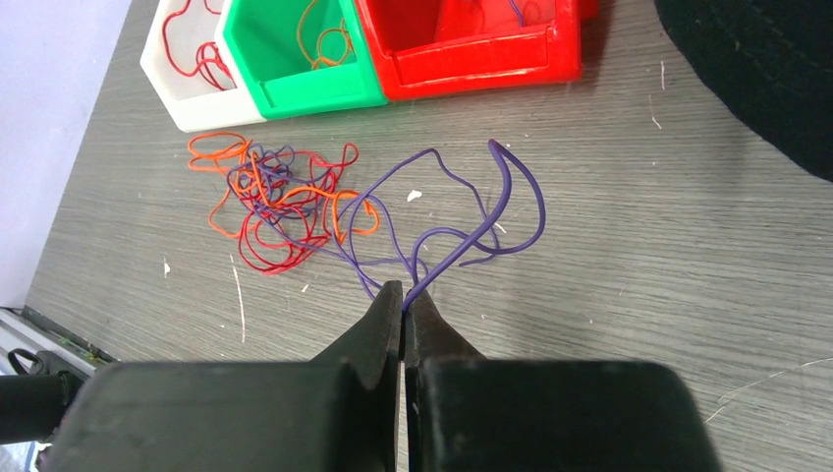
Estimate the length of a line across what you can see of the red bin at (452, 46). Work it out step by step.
Real size ≈ 12.0 cm
Edges: (369, 50), (580, 50)
Apparent size = 580 - 369 = 211 px
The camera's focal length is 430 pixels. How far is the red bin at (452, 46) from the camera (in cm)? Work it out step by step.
Depth = focal length · real size / apparent size = 430 · 12.0 / 211 = 24.5 cm
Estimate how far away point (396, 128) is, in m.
0.302
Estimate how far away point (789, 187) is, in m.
0.181
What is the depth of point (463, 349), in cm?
8.6
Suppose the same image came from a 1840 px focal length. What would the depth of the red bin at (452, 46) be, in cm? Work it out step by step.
Depth = focal length · real size / apparent size = 1840 · 12.0 / 211 = 104.6 cm
